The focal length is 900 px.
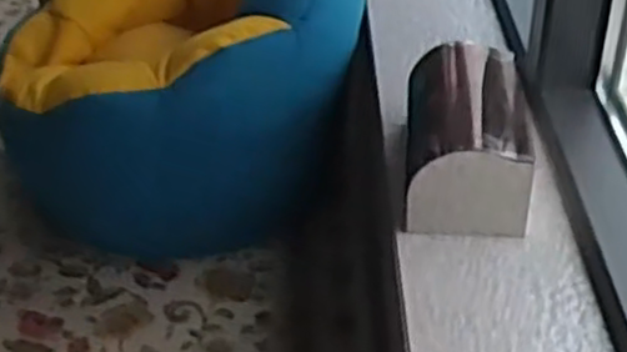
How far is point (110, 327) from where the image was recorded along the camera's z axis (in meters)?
1.34

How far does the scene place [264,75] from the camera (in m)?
1.26

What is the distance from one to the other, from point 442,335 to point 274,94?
20.69 inches

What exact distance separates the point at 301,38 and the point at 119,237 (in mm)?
457

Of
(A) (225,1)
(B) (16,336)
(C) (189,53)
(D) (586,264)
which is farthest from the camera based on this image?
(A) (225,1)

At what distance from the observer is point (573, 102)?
1.08m

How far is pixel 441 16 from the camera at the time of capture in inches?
52.43

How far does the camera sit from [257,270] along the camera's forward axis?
1.44 metres

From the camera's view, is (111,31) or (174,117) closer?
(174,117)

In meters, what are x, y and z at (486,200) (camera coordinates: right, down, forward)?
(0.182, 0.025, 0.957)

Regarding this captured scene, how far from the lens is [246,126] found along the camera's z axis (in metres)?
1.33

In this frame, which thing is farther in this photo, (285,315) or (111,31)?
(111,31)

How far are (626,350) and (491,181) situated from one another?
212 mm

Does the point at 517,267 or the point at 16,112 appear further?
the point at 16,112

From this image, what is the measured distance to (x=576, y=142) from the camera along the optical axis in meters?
1.04

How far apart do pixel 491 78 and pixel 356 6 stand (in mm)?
353

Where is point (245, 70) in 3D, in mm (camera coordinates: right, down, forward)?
(-96, -148, 1245)

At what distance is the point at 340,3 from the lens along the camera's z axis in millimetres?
1278

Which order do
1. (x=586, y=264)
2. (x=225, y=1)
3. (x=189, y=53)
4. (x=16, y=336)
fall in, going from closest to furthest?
(x=586, y=264), (x=189, y=53), (x=16, y=336), (x=225, y=1)

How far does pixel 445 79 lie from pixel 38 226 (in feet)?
2.44

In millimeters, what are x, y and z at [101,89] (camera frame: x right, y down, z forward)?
(-292, -120, 1220)

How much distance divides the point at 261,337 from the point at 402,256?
42.2 cm

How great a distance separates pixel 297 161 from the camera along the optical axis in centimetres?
141.7
